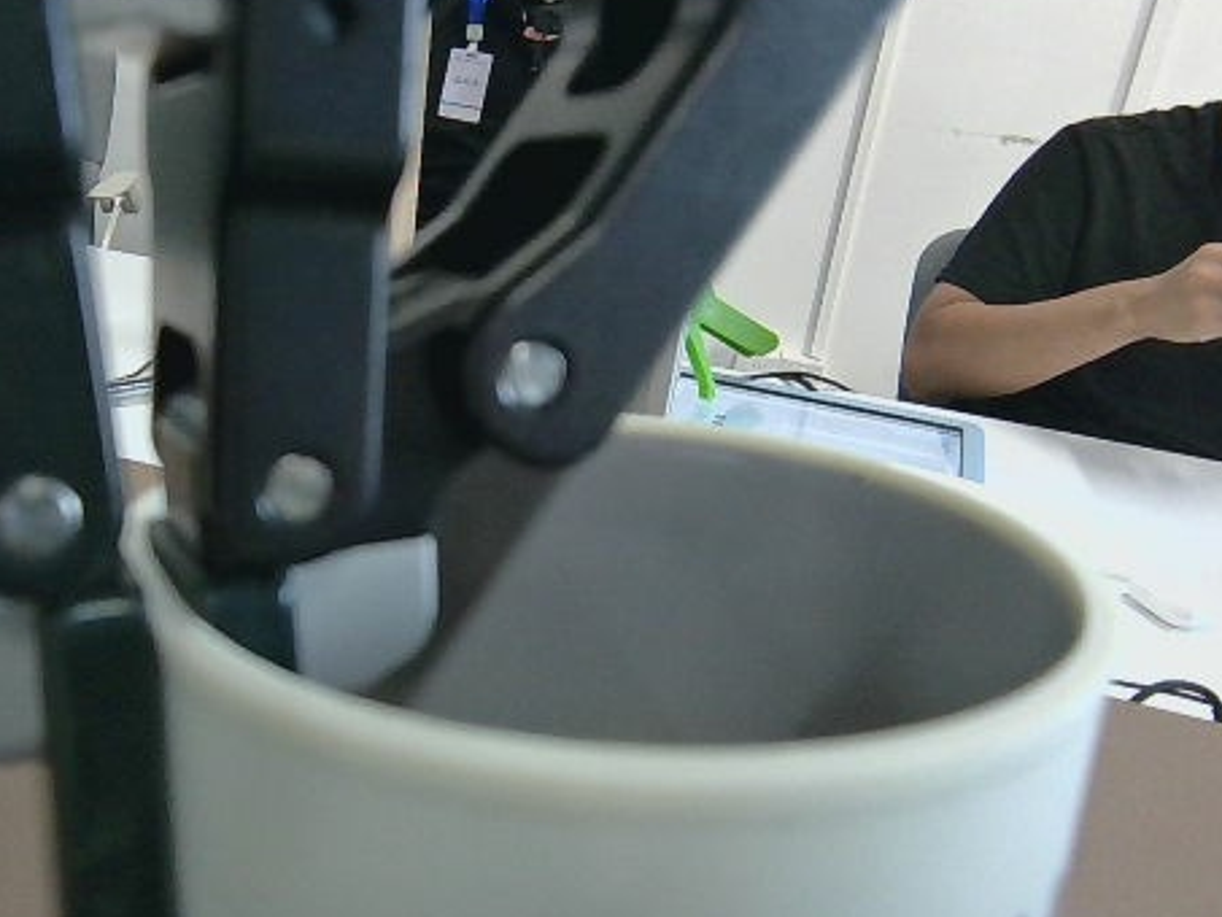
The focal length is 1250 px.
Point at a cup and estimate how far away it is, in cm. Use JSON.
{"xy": [708, 840], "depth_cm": 8.7}
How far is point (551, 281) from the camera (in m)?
0.095
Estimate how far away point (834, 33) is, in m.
0.092
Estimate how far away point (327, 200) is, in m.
0.089
